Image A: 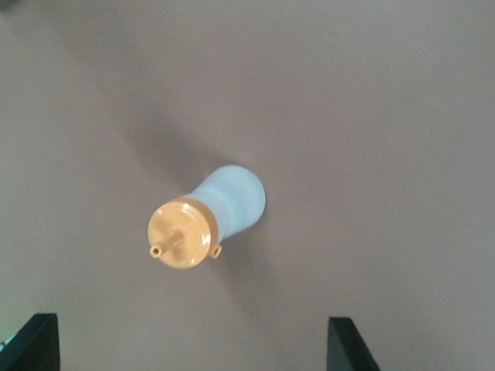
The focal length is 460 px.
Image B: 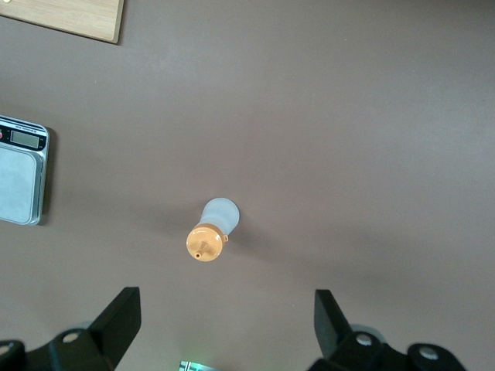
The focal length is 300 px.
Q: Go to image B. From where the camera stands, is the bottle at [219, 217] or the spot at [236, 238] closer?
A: The bottle at [219, 217]
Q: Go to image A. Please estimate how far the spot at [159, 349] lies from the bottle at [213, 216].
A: 27.5 centimetres
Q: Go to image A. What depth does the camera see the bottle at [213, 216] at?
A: 37.1 centimetres
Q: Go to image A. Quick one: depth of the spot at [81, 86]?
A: 53.5 centimetres
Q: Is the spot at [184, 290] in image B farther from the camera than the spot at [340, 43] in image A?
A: Yes
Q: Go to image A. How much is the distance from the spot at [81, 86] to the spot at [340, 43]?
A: 30.2 centimetres
